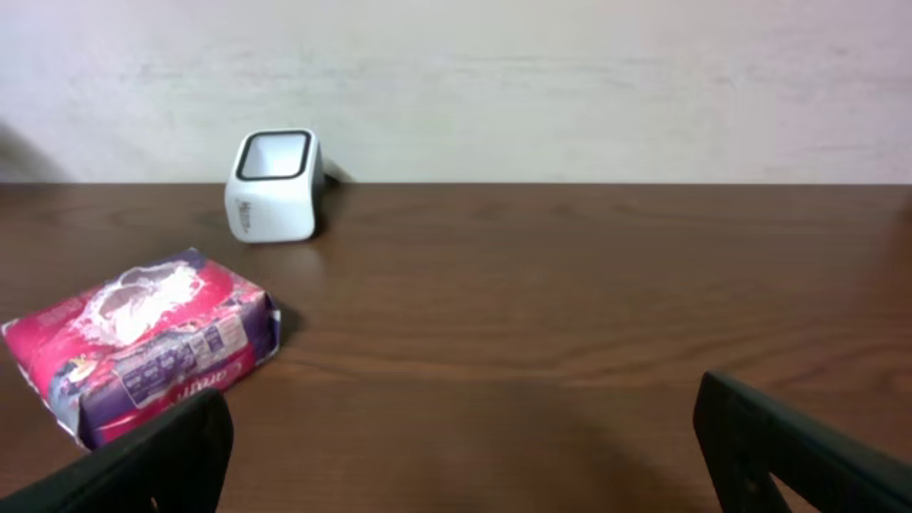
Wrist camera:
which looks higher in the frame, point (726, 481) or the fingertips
the fingertips
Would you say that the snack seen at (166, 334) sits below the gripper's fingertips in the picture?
no
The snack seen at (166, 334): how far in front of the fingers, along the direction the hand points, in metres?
0.161
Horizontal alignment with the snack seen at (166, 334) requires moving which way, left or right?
left
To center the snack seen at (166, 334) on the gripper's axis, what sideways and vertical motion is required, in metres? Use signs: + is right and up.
-0.175, -0.089
